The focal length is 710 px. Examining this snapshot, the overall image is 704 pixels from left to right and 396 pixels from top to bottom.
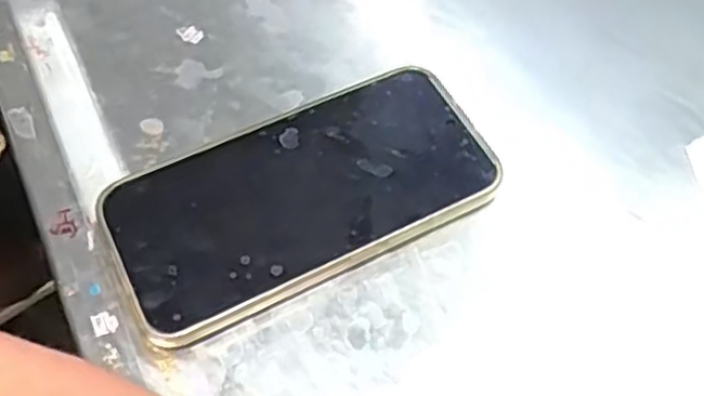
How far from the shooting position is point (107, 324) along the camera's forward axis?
271 mm

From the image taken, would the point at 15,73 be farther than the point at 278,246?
Yes

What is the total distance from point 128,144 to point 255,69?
69 millimetres

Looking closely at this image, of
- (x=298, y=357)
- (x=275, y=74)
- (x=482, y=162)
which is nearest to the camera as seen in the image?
(x=298, y=357)

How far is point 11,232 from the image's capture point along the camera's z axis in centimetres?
53.8

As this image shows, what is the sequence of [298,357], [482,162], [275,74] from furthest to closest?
[275,74] → [482,162] → [298,357]

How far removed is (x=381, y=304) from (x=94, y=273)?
114 mm

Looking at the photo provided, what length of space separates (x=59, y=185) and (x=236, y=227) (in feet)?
0.267

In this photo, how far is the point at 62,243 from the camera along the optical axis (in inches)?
11.38

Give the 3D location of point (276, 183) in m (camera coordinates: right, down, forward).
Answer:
(-0.031, -0.006, 0.296)

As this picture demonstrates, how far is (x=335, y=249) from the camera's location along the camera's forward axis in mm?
280

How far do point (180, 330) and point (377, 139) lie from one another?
114 mm

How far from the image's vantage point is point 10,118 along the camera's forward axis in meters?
0.319

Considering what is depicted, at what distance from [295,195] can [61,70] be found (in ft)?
0.442

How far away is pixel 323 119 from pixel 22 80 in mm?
139

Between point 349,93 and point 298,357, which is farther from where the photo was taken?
point 349,93

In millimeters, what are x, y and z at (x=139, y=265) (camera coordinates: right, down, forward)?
(-82, 26, 276)

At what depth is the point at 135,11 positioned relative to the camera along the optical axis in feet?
1.179

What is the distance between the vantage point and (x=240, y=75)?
0.342m

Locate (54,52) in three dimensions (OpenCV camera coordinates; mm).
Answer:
(-142, -69, 340)

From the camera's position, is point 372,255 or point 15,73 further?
point 15,73

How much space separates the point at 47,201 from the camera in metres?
0.297

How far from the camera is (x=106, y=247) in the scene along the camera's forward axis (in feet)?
0.935
